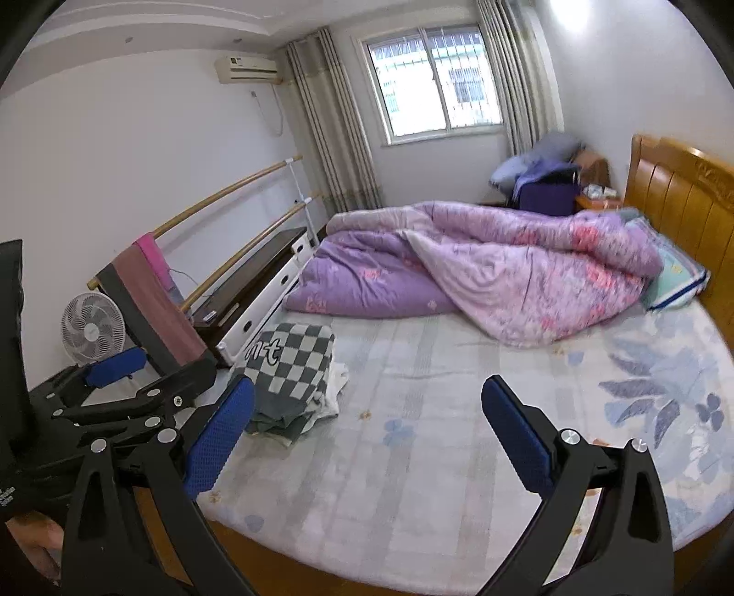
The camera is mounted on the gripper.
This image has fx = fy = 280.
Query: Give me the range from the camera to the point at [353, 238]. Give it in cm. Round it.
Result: 152 centimetres.
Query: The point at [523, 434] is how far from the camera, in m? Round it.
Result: 0.09 metres.
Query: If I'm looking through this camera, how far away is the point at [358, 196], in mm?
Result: 3393 millimetres.
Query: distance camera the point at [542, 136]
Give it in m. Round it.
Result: 2.28 metres.
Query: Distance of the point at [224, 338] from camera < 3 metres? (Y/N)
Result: Y.
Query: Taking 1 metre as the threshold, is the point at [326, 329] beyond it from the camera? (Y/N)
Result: N.
